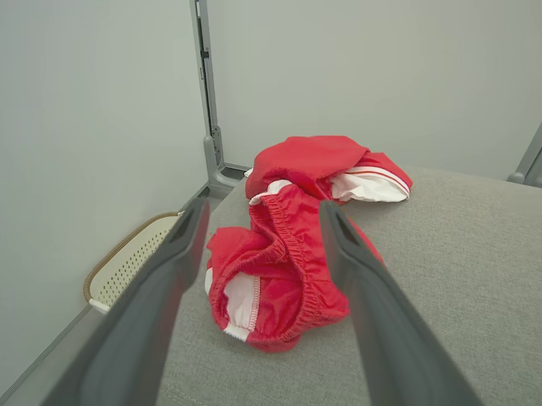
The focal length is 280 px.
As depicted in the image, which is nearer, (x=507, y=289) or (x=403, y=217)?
(x=507, y=289)

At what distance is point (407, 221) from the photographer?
1.274ft

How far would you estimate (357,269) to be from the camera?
3.03 inches

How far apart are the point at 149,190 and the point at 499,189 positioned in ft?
2.398

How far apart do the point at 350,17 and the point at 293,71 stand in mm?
204

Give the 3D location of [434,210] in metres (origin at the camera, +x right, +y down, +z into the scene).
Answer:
(0.235, 0.011, 0.408)

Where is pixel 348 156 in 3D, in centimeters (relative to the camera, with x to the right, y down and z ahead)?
(11.1, -6.7, 40.3)

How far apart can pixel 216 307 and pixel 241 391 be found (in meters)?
0.077

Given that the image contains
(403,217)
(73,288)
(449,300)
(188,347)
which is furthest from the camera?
(73,288)

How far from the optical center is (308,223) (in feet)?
1.054

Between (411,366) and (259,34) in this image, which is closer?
(411,366)

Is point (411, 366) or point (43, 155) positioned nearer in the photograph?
point (411, 366)

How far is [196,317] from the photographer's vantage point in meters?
0.283

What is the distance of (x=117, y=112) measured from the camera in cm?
55.1

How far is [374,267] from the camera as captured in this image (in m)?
0.075

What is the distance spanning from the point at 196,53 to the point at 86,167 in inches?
18.11

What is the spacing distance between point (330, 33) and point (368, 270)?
0.830 m

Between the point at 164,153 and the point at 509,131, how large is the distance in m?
0.916

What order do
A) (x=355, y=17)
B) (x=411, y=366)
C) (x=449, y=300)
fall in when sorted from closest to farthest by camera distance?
(x=411, y=366)
(x=449, y=300)
(x=355, y=17)

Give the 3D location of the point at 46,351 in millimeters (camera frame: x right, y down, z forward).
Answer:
(-444, 295, 509)

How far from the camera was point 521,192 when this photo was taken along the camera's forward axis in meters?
0.463

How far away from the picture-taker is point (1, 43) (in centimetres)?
34.0

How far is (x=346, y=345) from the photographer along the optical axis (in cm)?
26.1
